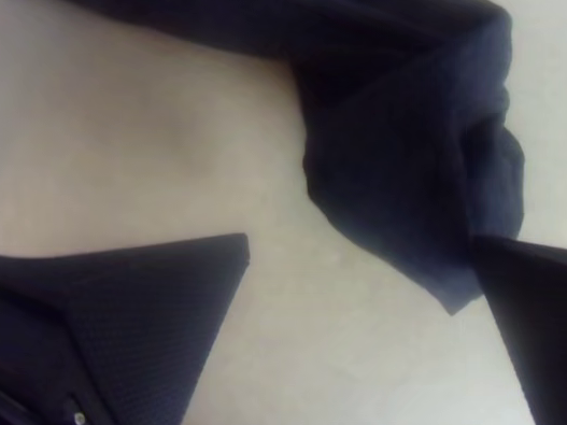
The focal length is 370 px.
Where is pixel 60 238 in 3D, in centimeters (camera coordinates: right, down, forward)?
(-11.7, 1.8, 16.8)

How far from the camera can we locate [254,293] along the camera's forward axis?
14.5cm

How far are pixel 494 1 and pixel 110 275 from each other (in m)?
0.23

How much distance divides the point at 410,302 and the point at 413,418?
0.156 ft

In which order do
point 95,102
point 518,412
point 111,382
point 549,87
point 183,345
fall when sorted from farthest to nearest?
point 95,102 → point 549,87 → point 518,412 → point 183,345 → point 111,382

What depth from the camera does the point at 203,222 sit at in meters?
0.16

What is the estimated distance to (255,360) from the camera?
0.14 m

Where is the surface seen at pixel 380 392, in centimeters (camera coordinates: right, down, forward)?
(3.3, 7.0, 12.6)

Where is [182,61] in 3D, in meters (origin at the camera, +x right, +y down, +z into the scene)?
(-0.059, -0.079, 0.186)

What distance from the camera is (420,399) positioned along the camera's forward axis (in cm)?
12.3

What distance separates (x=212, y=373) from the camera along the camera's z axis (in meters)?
0.14

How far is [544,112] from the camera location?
0.475ft

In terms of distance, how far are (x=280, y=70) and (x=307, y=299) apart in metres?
0.10

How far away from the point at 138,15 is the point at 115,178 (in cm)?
9.7

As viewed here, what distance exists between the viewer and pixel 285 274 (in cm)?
14.6

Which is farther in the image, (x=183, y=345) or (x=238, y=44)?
(x=238, y=44)

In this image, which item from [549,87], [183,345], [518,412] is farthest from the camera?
[549,87]

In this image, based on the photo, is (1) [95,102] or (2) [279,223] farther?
(1) [95,102]

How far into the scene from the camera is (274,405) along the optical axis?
132 millimetres

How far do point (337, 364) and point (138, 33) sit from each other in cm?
19.8

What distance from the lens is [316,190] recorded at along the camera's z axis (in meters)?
0.15

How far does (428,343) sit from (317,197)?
0.07 metres

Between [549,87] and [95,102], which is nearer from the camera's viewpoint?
[549,87]
